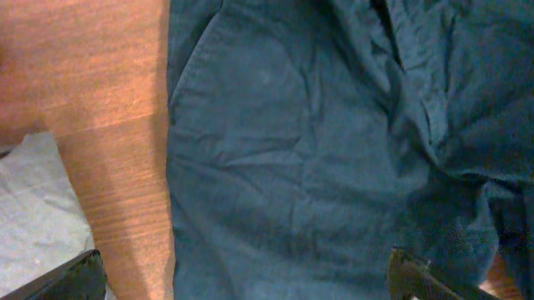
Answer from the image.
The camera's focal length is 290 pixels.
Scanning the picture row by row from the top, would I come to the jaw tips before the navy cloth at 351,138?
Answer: No
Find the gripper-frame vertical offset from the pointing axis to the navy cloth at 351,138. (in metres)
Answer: 0.03 m down
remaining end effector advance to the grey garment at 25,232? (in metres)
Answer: About 0.10 m
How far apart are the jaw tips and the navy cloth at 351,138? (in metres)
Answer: About 0.21 m
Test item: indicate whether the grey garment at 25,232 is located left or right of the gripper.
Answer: Left
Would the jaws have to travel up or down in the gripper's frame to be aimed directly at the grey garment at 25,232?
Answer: Down
